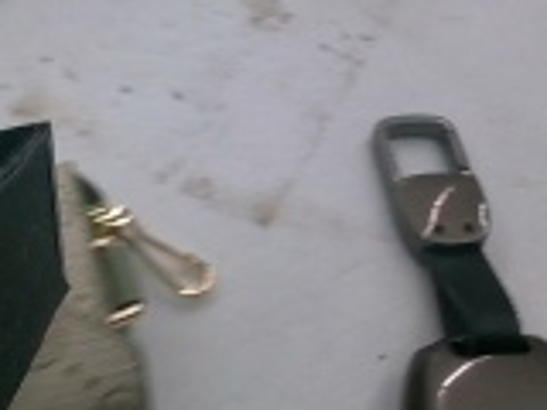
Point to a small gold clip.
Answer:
(138, 254)

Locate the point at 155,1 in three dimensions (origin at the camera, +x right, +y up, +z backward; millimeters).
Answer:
(-36, 63, -224)

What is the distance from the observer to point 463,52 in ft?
0.728

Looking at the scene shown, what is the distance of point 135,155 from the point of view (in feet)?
0.610

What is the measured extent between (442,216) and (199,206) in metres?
0.057

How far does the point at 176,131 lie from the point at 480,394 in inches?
3.89

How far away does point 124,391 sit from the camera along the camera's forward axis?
0.123 metres

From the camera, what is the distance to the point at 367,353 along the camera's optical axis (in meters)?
0.159

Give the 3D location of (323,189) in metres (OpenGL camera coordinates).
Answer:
(0.012, 0.004, -0.185)

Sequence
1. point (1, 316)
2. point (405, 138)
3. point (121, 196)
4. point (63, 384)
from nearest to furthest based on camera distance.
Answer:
point (1, 316)
point (63, 384)
point (121, 196)
point (405, 138)

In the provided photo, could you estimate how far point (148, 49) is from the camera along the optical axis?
0.689ft

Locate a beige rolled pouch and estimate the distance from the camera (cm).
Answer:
(49, 408), 12.1 cm

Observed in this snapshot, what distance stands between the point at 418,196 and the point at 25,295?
0.112 metres

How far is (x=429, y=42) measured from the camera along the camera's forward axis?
0.223 metres

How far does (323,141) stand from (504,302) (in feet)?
0.207

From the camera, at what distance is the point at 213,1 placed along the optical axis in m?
0.226

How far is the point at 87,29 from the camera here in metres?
0.213

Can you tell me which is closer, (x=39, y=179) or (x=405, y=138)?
(x=39, y=179)

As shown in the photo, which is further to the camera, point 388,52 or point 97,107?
point 388,52
